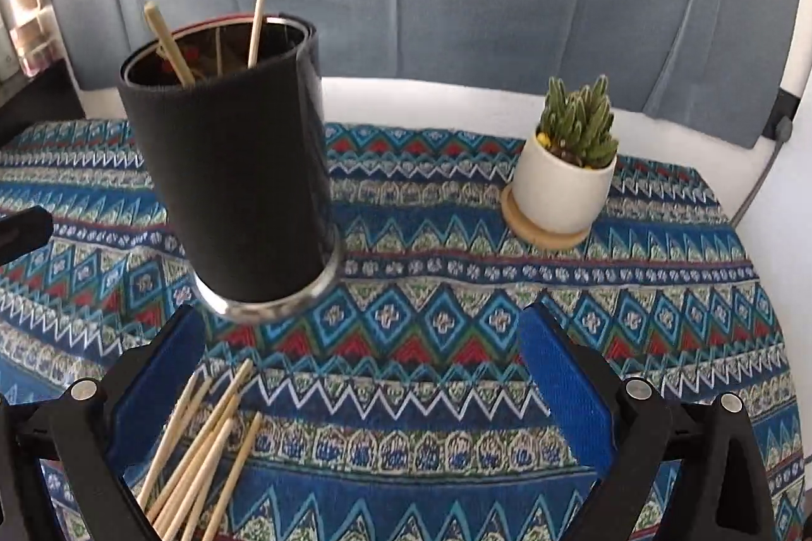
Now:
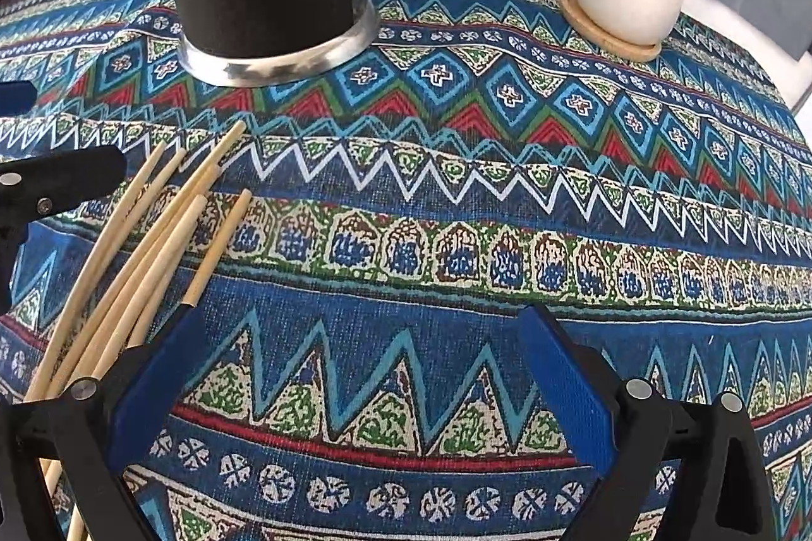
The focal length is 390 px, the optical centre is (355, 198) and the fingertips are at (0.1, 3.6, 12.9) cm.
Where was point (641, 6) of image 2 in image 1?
[569, 204]
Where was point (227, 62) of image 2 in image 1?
[230, 303]
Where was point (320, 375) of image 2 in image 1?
[314, 523]
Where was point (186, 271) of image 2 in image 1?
[227, 462]
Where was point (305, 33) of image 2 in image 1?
[287, 282]
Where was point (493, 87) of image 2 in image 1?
[430, 318]
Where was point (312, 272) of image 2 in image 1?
[305, 465]
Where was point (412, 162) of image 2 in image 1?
[366, 392]
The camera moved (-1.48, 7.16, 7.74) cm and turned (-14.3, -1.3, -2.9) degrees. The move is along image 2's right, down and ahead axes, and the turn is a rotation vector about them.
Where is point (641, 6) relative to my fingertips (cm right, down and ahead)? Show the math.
In image 1: (569, 204)
Lens distortion: too large to triangulate
Estimated depth ≈ 16.8 cm
Right of the camera ≈ 17.5 cm
Down from the camera ≈ -11.8 cm
Offset = (right, down, depth) - fingertips = (17.5, -11.8, 16.8) - (0.1, 3.6, 12.9) = (17.4, -15.4, 3.9) cm
Between the fingers? no
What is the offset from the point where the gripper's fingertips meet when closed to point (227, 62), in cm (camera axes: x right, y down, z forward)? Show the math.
In image 1: (230, 303)
Lens distortion: too large to triangulate
Estimated depth ≈ 17.6 cm
Right of the camera ≈ -6.3 cm
Down from the camera ≈ -6.7 cm
Offset = (right, down, depth) - fingertips = (-6.3, -6.7, 17.6) - (0.1, 3.6, 12.9) = (-6.4, -10.3, 4.7) cm
Between the fingers? no
